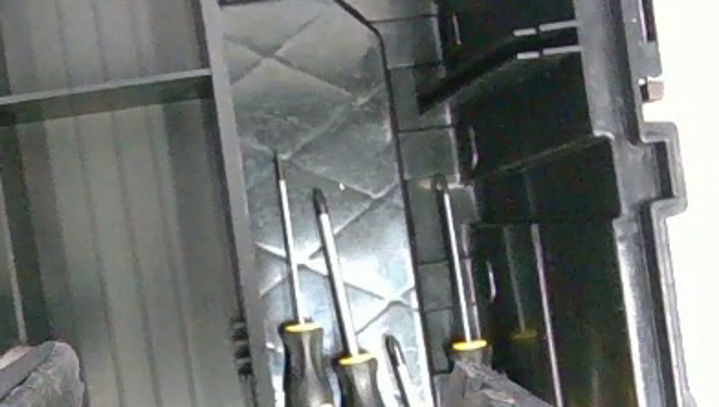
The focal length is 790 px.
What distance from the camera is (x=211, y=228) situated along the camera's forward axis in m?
0.216

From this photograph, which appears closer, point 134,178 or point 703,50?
point 134,178

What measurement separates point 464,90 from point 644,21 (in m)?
0.071

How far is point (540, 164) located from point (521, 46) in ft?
0.168

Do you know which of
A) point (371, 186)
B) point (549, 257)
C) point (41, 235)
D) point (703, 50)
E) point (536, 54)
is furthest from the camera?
point (703, 50)

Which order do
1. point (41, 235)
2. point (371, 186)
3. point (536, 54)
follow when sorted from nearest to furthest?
point (41, 235) < point (536, 54) < point (371, 186)

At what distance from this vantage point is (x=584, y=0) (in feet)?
0.898

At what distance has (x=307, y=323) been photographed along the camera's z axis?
33.7 cm

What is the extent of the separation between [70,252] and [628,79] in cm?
18.4

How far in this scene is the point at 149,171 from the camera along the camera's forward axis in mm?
214

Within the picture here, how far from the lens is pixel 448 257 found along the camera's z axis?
0.359m

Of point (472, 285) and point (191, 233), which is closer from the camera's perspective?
point (191, 233)

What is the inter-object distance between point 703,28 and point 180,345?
31.2 cm

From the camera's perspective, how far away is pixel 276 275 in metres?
0.342

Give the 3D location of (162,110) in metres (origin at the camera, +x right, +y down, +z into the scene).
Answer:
(-0.054, -0.025, 0.215)

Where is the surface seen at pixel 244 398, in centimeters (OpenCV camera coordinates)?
(-3.2, 5.5, 21.6)

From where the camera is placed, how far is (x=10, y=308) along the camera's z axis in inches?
7.93

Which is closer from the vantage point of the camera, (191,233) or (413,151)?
(191,233)

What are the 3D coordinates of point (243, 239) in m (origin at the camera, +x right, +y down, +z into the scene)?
(-0.029, 0.009, 0.193)

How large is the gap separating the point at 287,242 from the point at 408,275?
0.056 metres

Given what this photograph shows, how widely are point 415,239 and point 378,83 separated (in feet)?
0.233

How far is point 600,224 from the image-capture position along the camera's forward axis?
0.915 ft

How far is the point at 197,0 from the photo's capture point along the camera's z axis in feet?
0.668
